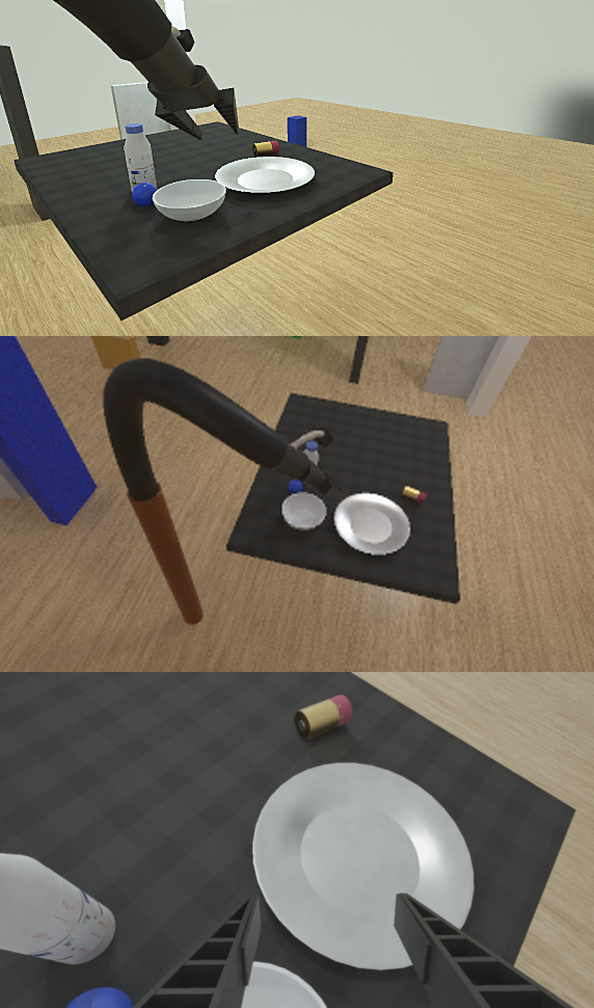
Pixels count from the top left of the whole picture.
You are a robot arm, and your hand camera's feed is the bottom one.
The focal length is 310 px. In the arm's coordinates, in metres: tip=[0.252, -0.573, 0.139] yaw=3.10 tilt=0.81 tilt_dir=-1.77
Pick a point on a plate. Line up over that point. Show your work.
Plate: pixel (357, 860)
Where the gripper would land if lowered straight down: (295, 950)
Gap right in the image ≈ 0.062 m
Gap up in the image ≈ 0.083 m
Image right, in the arm's axes = (cos(yaw), sin(yaw)) = (cos(3.10), sin(3.10)) = (-0.999, 0.042)
Image up, in the arm's axes = (-sin(yaw), cos(yaw)) = (-0.042, -0.999)
Move = gap right * image right + gap up * image up = 0.062 * (-0.999, 0.042) + 0.083 * (-0.042, -0.999) = (-0.065, -0.080) m
Goal = tip + move = (0.252, -0.573) + (-0.065, -0.080) = (0.187, -0.653) m
Length of the move = sqrt((-0.065)^2 + (-0.080)^2) = 0.103 m
Lined up before moving (within 0.02 m)? 0.103 >= 0.02, so no
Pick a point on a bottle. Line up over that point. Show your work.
Bottle: pixel (49, 915)
Where the gripper would land if lowered straight down: (295, 950)
Gap right in the image ≈ -0.143 m
Gap up in the image ≈ 0.006 m
Image right, in the arm's axes = (cos(yaw), sin(yaw)) = (cos(3.10), sin(3.10)) = (-0.999, 0.042)
Image up, in the arm's axes = (-sin(yaw), cos(yaw)) = (-0.042, -0.999)
Move = gap right * image right + gap up * image up = -0.143 * (-0.999, 0.042) + 0.006 * (-0.042, -0.999) = (0.143, -0.012) m
Goal = tip + move = (0.252, -0.573) + (0.143, -0.012) = (0.395, -0.585) m
Length of the move = sqrt(0.143^2 + (-0.012)^2) = 0.144 m
Lined up before moving (within 0.02 m)? 0.144 >= 0.02, so no
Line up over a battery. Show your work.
Battery: pixel (323, 717)
Where the gripper would land if lowered straight down: (295, 950)
Gap right in the image ≈ 0.031 m
Gap up in the image ≈ 0.245 m
Image right, in the arm's axes = (cos(yaw), sin(yaw)) = (cos(3.10), sin(3.10)) = (-0.999, 0.042)
Image up, in the arm's axes = (-sin(yaw), cos(yaw)) = (-0.042, -0.999)
Move = gap right * image right + gap up * image up = 0.031 * (-0.999, 0.042) + 0.245 * (-0.042, -0.999) = (-0.041, -0.243) m
Goal = tip + move = (0.252, -0.573) + (-0.041, -0.243) = (0.211, -0.816) m
Length of the move = sqrt((-0.041)^2 + (-0.243)^2) = 0.246 m
Lined up before moving (within 0.02 m)? 0.246 >= 0.02, so no
